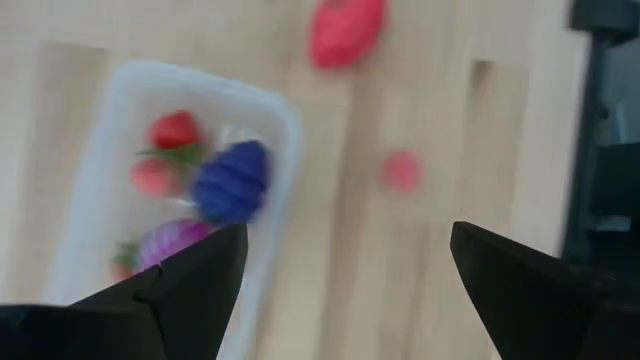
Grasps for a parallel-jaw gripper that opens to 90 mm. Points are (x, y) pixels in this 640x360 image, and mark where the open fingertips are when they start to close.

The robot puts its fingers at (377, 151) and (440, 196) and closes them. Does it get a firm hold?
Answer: Yes

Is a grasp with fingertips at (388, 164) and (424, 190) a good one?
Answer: Yes

